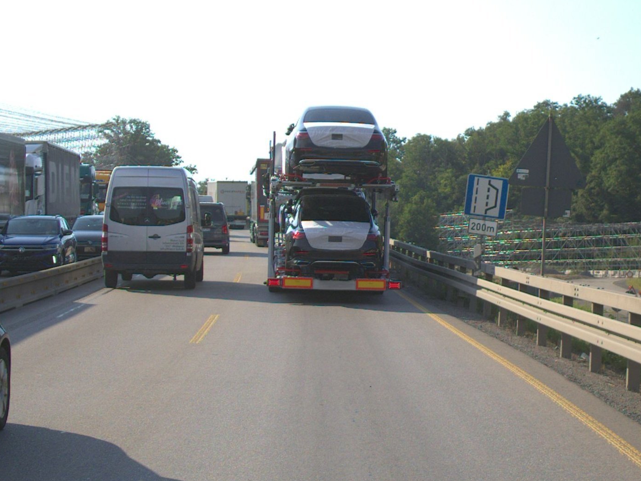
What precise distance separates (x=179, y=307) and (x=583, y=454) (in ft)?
56.3

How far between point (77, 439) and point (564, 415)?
13.6 ft

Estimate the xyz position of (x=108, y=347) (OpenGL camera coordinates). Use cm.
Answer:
(-256, -129, -1923)

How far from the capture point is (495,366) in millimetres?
17478

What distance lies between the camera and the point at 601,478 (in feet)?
32.2

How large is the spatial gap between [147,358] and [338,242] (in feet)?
38.7

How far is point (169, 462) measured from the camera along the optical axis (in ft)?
33.6

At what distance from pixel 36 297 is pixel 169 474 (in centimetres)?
1780

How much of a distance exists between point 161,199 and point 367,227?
542 cm

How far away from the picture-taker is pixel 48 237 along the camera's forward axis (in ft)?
129

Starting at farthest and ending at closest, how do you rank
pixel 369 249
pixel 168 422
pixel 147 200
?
pixel 147 200, pixel 369 249, pixel 168 422

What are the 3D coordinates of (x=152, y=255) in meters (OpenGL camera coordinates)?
(-3.43, -0.32, -32.50)

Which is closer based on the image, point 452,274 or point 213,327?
point 213,327

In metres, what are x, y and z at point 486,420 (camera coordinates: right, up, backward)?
(1.34, -1.43, -12.68)

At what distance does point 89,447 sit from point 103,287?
22550 mm

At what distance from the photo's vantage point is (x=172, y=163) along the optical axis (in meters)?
33.1

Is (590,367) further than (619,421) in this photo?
Yes

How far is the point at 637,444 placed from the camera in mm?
11407

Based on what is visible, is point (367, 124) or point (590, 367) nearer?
point (590, 367)

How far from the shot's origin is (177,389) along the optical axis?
1469 cm

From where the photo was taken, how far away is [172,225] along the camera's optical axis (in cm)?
3284

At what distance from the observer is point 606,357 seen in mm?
17534

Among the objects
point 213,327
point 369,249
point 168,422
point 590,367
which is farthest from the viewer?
point 369,249
